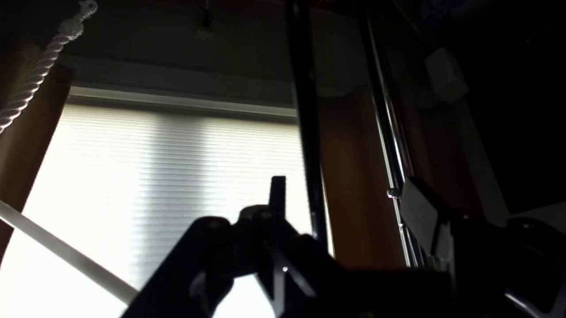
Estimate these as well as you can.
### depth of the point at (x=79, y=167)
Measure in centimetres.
100.7 cm

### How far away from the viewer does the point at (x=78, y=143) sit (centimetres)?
104.4 cm

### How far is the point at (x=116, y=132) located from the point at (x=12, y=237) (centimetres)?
41.4 cm

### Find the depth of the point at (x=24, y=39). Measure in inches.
37.4 in

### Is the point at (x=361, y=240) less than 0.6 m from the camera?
No

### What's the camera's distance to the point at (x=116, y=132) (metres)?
1.103 m

